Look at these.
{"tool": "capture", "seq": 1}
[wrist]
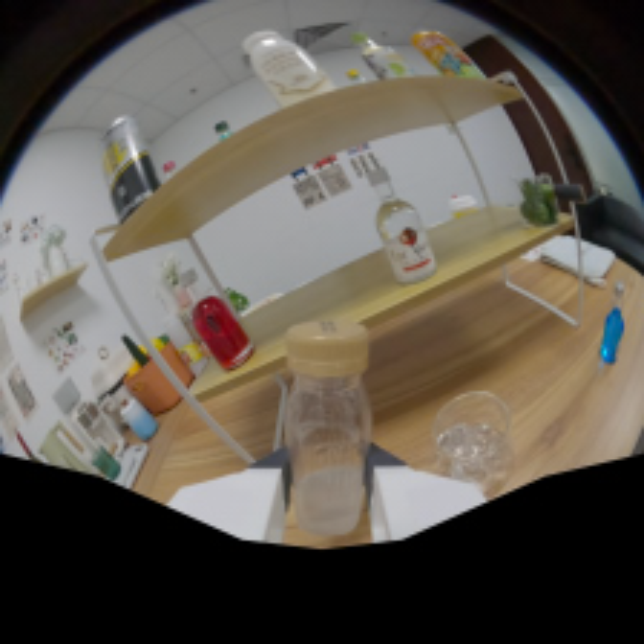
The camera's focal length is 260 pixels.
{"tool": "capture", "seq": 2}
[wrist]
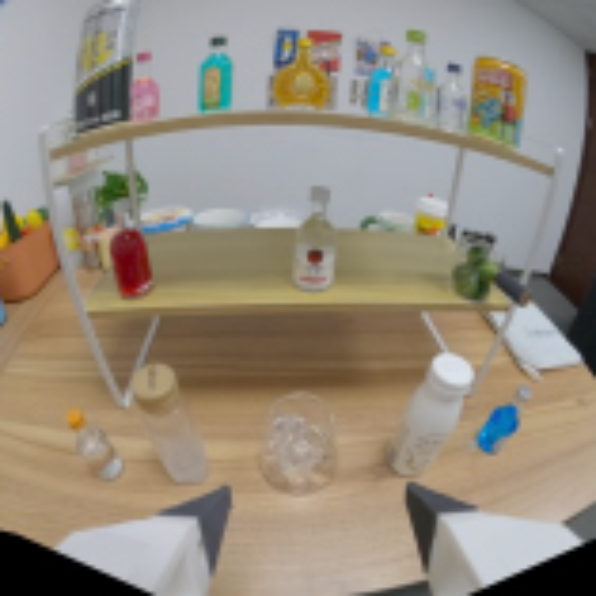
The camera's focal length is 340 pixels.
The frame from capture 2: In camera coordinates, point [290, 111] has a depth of 215 mm.
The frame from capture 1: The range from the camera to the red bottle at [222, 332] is 209 mm.
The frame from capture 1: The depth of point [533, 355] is 235 mm.
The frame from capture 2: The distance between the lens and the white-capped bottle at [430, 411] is 250 mm.
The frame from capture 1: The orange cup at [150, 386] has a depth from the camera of 569 mm.
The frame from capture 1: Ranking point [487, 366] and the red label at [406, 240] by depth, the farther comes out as point [487, 366].
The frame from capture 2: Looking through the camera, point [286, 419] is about 334 mm away.
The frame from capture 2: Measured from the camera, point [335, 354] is 486 mm away.
